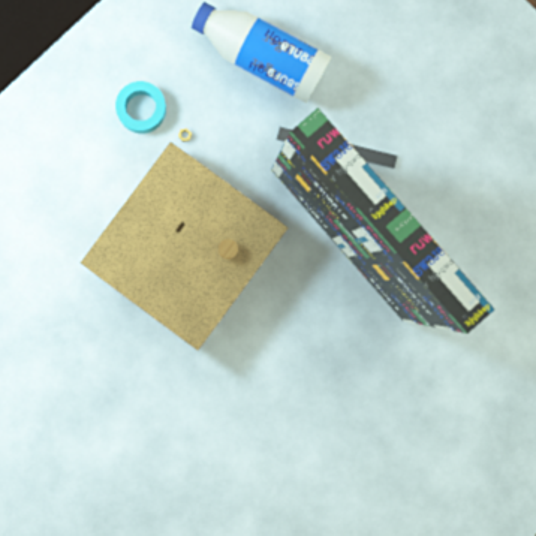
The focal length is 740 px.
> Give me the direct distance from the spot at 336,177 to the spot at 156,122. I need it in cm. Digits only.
25
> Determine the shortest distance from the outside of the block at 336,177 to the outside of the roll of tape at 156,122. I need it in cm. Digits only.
12
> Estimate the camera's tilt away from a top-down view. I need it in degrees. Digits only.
4
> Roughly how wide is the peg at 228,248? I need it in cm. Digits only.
2
